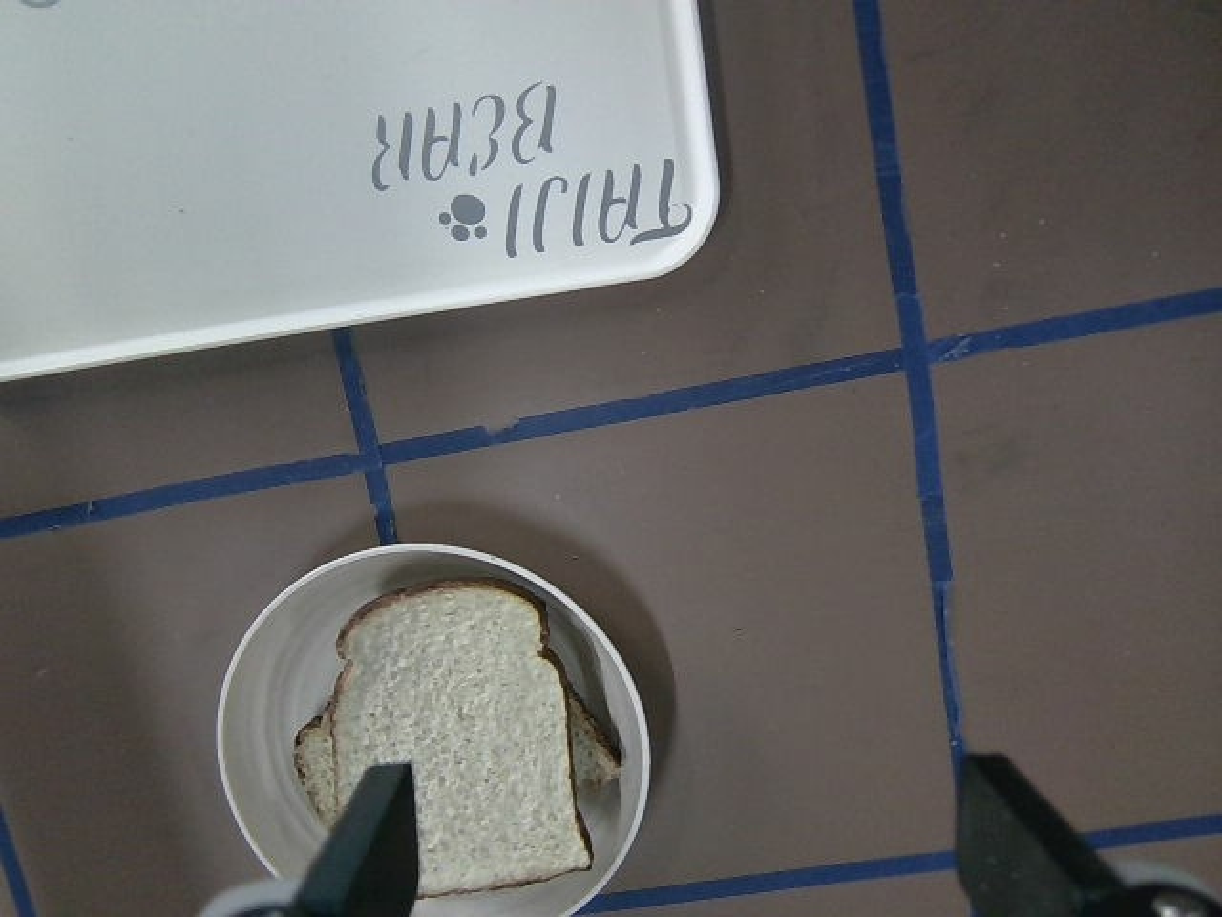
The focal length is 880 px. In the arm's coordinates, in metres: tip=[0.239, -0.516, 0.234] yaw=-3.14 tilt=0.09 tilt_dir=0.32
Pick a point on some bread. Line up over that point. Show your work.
Bread: pixel (447, 686)
Going straight down, the gripper lands at: (688, 522)
Offset right in the image ≈ -0.104 m
Offset up in the image ≈ -0.065 m
Image right, in the arm's axes = (cos(yaw), sin(yaw)) = (cos(-3.14), sin(-3.14)) = (-1.000, -0.002)
Image up, in the arm's axes = (-sin(yaw), cos(yaw)) = (0.002, -1.000)
Move = offset right × image right + offset up × image up = -0.104 × (-1.000, -0.002) + (-0.065) × (0.002, -1.000) = (0.104, 0.065) m
Target = tip + move = (0.239, -0.516) + (0.104, 0.065) = (0.343, -0.451) m
Distance to move = √(0.104² + 0.065²) = 0.123 m
Lined up to begin with (within 0.02 m)? 0.123 ≥ 0.02, so no
